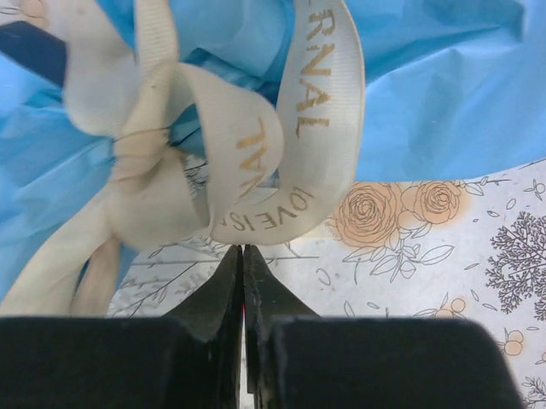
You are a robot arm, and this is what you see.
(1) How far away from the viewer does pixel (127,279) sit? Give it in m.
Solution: 0.183 m
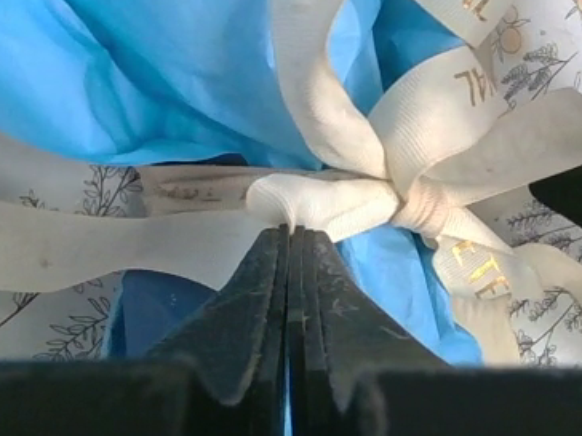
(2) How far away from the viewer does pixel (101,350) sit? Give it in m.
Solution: 0.213 m
